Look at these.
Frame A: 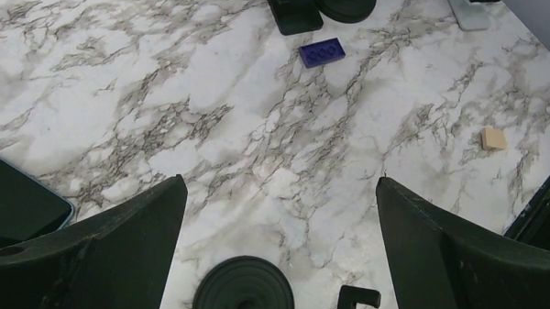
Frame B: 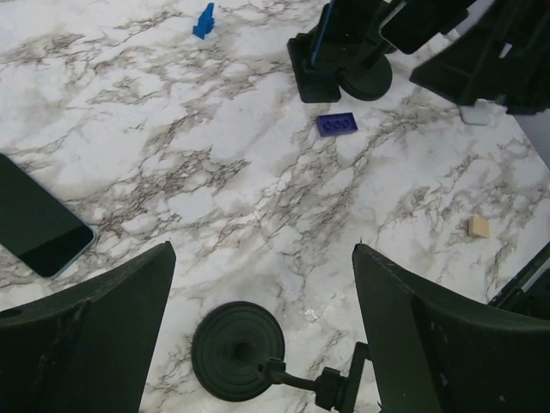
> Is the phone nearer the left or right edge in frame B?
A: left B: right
A
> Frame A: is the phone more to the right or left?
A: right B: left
B
